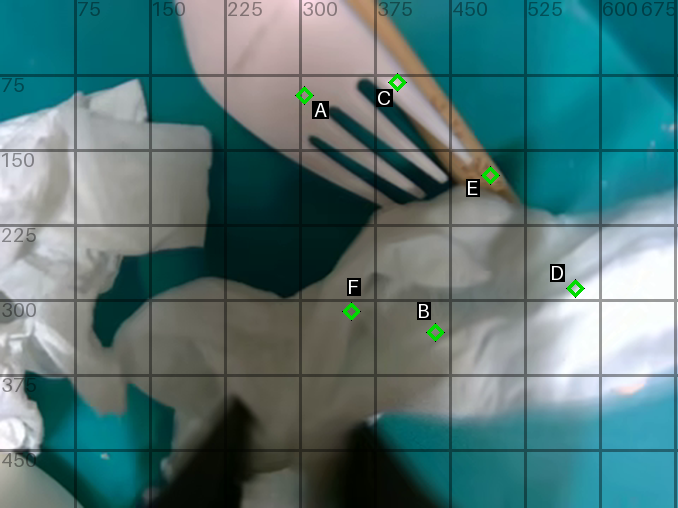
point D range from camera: 0.077 m
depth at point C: 0.070 m
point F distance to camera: 0.079 m
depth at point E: 0.082 m
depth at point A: 0.071 m
